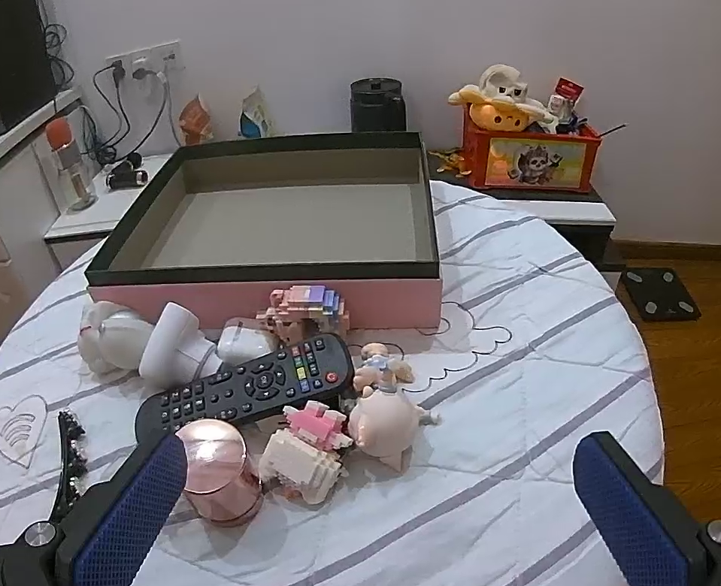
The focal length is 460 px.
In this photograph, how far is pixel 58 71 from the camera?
1.09m

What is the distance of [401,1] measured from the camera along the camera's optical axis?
1.02 metres

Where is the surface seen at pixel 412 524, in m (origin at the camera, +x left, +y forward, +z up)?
(-0.028, 0.230, -0.126)

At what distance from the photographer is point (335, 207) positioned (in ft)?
1.55

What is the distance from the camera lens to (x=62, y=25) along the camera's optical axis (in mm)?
1008

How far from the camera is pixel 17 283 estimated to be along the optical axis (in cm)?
95.8

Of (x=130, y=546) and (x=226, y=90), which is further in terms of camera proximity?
(x=226, y=90)

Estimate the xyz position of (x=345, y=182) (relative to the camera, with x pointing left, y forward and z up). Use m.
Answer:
(0.017, 0.512, 0.125)

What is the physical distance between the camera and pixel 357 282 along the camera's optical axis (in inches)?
12.57

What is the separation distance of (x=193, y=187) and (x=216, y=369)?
303 millimetres

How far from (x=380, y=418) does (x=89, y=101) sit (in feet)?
4.66

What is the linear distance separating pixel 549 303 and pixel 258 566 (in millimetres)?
287

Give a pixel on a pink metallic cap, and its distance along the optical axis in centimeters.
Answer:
(219,470), 21.6 centimeters

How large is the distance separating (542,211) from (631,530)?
3.484 ft

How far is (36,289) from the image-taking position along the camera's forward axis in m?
1.02

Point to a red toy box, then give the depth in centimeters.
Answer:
(529, 151), 103.6 centimeters

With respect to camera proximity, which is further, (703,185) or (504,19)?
(703,185)

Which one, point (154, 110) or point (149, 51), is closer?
point (149, 51)

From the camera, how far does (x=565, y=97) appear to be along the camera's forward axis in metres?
1.10
